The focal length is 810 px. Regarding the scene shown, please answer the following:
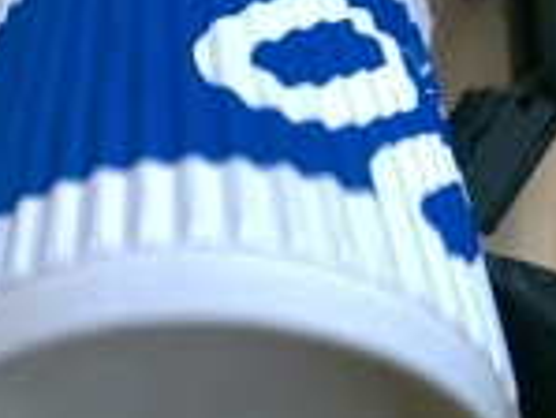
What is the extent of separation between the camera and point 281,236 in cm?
6.3

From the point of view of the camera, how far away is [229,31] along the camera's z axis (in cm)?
7.7

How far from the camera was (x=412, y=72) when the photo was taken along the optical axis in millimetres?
86

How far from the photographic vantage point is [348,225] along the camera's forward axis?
66 millimetres

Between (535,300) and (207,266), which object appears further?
(535,300)

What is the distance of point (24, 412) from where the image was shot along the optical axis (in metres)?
0.064

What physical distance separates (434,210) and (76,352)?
0.111 feet

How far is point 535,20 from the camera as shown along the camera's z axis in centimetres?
14.4

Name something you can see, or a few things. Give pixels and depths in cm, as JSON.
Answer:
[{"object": "cup", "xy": [199, 188], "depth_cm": 6.4}]

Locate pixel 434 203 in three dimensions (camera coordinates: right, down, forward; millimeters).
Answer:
(13, 0, 75)

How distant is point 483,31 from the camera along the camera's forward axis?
11.79 inches

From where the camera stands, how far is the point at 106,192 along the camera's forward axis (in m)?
0.064

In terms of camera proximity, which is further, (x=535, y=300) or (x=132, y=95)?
(x=535, y=300)

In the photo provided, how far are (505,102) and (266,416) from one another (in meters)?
0.089

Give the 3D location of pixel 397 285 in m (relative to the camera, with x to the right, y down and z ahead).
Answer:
(0.009, 0.006, 0.066)
